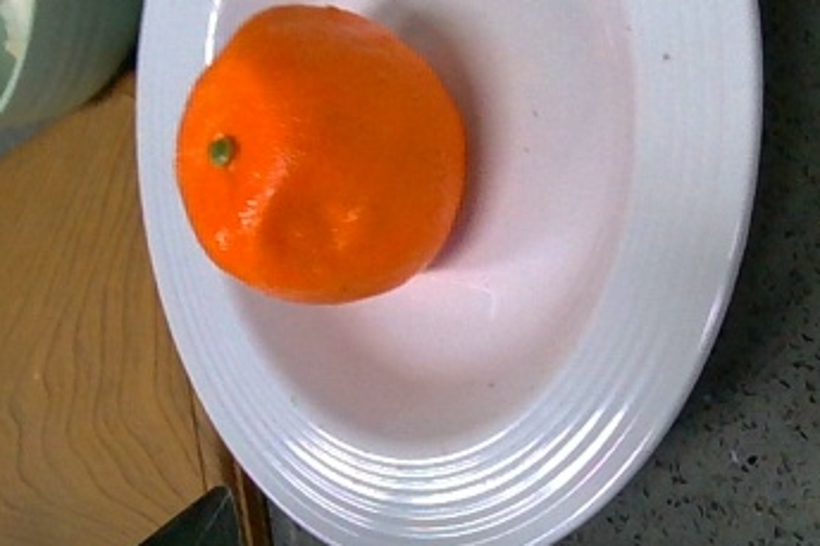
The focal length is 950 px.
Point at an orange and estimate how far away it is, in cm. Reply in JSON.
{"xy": [320, 151], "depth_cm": 21.5}
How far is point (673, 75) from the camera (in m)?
0.18
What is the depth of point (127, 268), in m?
0.37
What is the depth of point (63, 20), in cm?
31.8
